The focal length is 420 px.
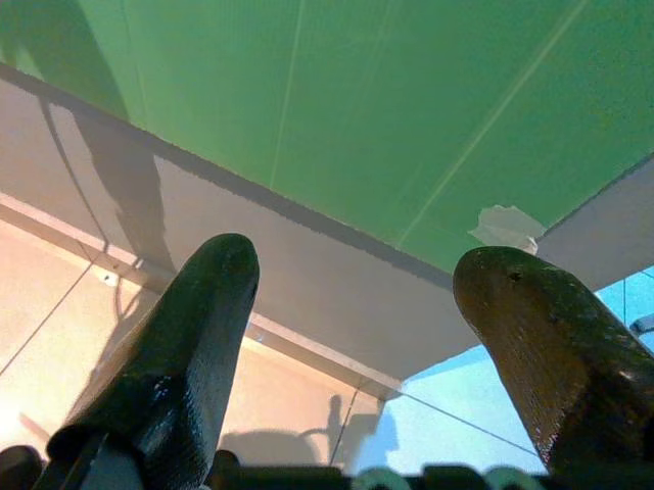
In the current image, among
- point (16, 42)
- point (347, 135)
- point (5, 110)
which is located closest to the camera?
point (347, 135)

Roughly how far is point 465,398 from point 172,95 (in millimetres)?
695

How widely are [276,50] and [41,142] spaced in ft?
1.229

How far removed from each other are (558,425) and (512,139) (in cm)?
18.3

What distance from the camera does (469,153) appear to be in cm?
23.3

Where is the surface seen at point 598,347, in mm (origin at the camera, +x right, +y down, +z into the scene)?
(41, 17, 61)

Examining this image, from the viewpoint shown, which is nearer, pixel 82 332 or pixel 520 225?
pixel 520 225

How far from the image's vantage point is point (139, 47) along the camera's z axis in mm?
267

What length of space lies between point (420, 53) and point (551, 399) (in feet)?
0.584

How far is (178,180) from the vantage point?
402 millimetres

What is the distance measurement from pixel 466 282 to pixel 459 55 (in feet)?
0.463

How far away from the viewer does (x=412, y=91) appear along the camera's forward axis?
0.216m

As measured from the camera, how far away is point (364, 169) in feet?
0.904

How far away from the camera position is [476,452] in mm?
701

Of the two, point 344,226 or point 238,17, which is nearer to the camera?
point 238,17

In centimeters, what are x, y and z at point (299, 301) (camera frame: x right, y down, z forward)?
(-3.4, 8.5, 54.9)

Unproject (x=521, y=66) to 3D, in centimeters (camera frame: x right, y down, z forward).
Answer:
(9.1, -7.9, 18.8)

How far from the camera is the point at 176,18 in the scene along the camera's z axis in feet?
0.782

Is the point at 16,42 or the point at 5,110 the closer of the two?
the point at 16,42

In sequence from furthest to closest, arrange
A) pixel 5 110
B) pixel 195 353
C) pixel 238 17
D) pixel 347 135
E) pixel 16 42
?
pixel 5 110
pixel 16 42
pixel 347 135
pixel 238 17
pixel 195 353

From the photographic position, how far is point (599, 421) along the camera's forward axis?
5.8 centimetres

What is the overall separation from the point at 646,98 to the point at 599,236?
9.5cm

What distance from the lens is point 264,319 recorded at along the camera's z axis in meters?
0.671
